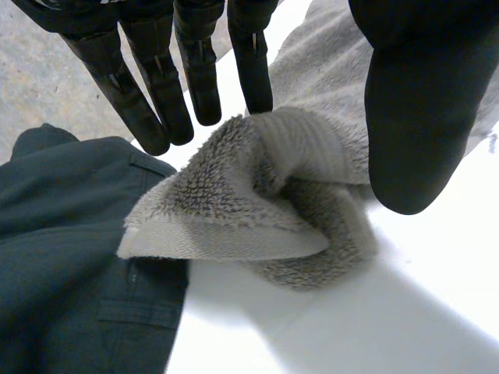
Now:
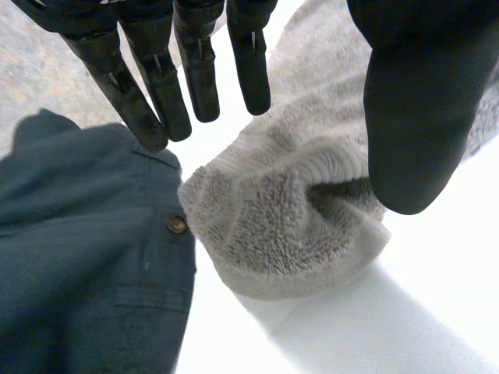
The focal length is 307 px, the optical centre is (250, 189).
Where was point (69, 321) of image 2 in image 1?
[46, 337]
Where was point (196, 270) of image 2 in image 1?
[187, 284]
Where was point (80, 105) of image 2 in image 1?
[90, 127]
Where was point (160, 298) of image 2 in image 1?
[146, 313]
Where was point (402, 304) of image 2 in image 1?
[410, 315]
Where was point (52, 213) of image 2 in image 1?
[41, 224]
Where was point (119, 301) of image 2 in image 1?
[102, 315]
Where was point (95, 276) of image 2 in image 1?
[77, 288]
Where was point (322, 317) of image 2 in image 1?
[318, 333]
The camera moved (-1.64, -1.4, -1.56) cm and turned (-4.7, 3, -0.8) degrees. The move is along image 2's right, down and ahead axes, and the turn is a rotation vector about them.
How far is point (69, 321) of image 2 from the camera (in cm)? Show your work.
Same point in image 1: (46, 337)
Lens distortion: small
With the camera's turn undone = (46, 337) rotated by (4.7, -3, 0.8) degrees = (28, 309)
Disparity in x = 28 - 69 = -41 px
Pixels from centre = 28 - 250 = -222 px
Depth = (focal length * move right - pixels from centre * move ahead) / disparity = (307 * (-1.64) - (-222) * (-1.56)) / (-41) = (-503.48 - 346.32) / (-41) = -849.8 / (-41) = 20.7 cm
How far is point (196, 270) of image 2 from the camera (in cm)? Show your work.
Same point in image 1: (187, 284)
Lens distortion: small
With the camera's turn undone = (187, 284) rotated by (4.7, -3, 0.8) degrees = (170, 257)
Disparity in x = 170 - 196 = -26 px
Pixels from centre = 170 - 250 = -80 px
Depth = (focal length * move right - pixels from centre * move ahead) / disparity = (307 * (-1.64) - (-80) * (-1.56)) / (-26) = (-503.48 - 124.8) / (-26) = -628.28 / (-26) = 24.2 cm
